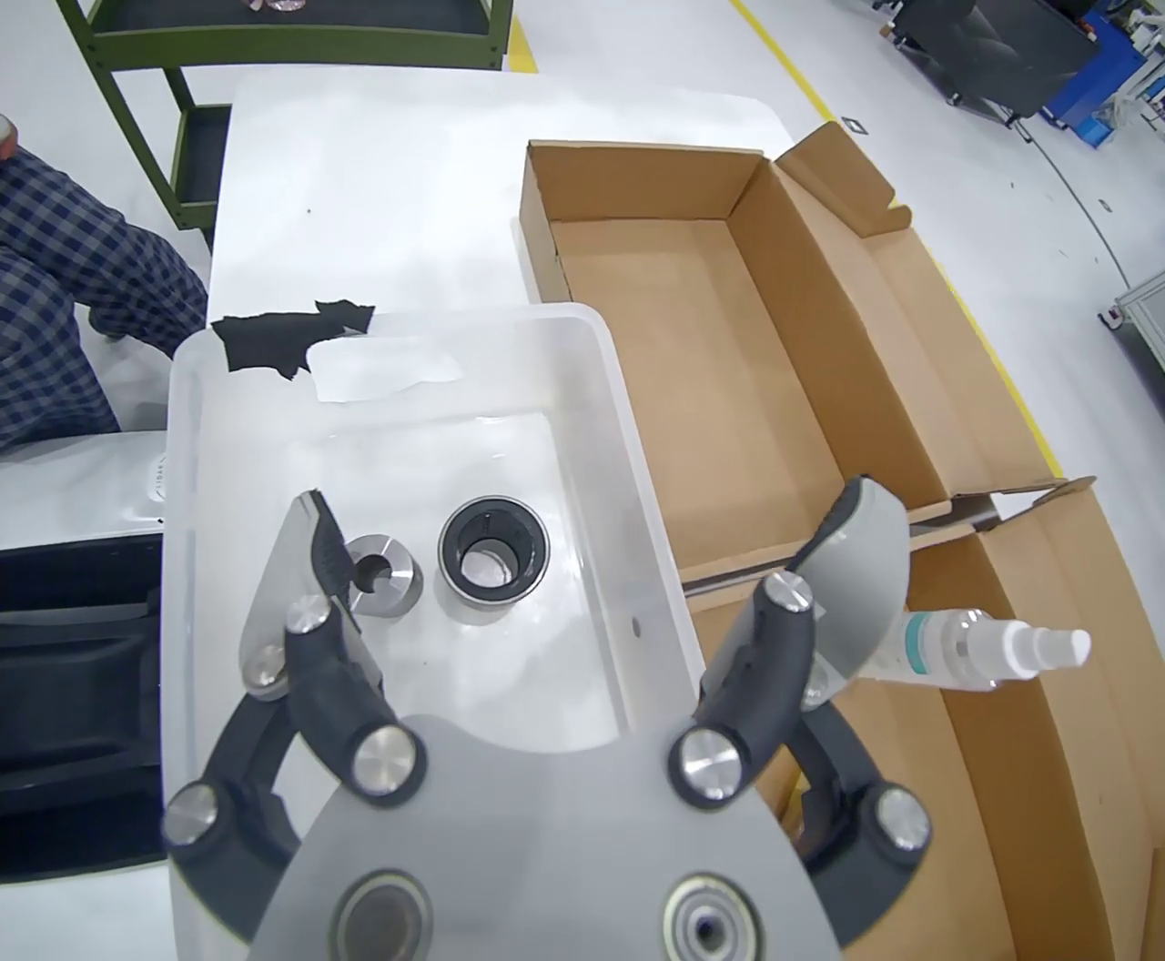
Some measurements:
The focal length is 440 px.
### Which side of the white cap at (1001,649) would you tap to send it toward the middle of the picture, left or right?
right

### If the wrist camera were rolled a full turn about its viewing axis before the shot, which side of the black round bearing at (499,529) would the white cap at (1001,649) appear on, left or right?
right

